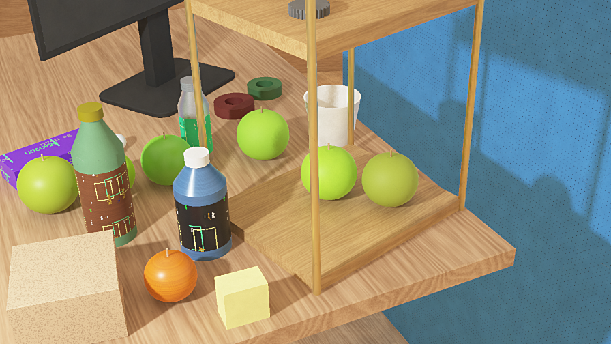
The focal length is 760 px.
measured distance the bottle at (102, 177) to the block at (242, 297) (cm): 24
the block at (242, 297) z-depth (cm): 84
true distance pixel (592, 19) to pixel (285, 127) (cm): 53
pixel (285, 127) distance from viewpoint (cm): 116
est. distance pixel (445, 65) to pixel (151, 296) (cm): 97
